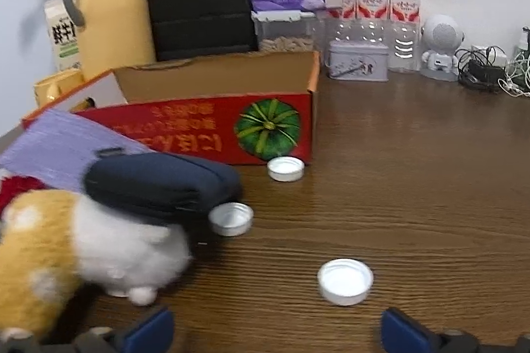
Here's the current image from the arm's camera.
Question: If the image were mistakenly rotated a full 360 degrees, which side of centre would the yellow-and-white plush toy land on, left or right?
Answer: left

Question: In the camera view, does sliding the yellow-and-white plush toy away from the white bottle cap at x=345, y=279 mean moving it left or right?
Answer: left

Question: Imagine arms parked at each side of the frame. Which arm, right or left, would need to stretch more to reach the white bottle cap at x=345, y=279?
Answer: left

